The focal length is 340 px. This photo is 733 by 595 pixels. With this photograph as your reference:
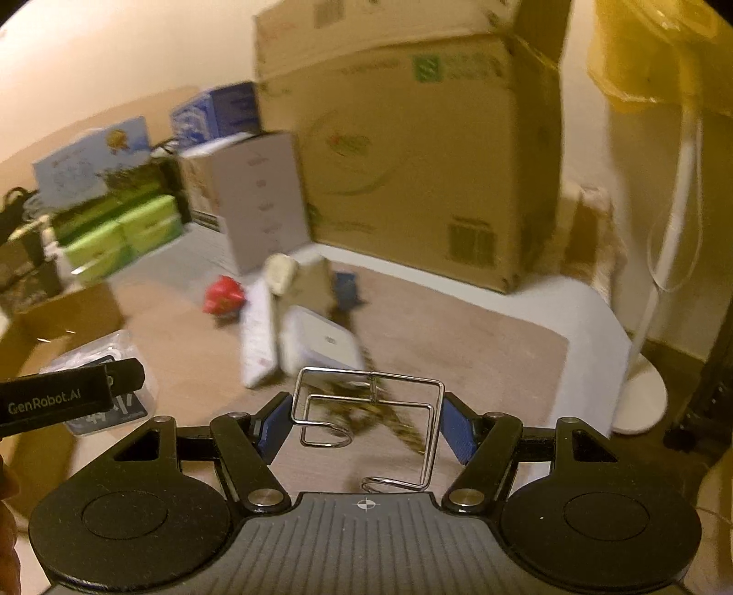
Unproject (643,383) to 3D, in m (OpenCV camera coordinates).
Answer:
(0.769, 0.183, 0.700)

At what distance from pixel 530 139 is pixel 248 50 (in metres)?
1.502

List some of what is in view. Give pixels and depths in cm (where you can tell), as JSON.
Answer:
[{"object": "white adapter", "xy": [323, 346], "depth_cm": 25.3}, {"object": "red toy", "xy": [225, 298], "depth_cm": 35.1}, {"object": "wire rack", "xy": [373, 387]}, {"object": "remote", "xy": [257, 348], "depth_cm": 29.9}]

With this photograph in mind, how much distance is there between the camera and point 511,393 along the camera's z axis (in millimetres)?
247

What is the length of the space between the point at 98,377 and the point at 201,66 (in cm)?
203.0

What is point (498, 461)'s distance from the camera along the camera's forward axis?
0.069 m

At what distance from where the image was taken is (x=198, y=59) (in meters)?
1.345

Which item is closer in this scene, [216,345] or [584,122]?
[216,345]

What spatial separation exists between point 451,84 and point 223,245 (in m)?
0.350

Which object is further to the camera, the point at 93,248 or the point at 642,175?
the point at 642,175

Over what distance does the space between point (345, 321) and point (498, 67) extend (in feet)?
0.945

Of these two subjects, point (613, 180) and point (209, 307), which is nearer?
point (209, 307)

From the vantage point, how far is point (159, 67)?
49.06 inches

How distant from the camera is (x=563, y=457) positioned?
0.065 meters

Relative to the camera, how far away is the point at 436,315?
0.340 metres

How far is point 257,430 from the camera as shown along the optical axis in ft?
0.316

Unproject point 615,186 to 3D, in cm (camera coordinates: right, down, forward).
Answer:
(63.6, -33.4, 65.3)

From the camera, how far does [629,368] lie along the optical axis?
27.27 inches
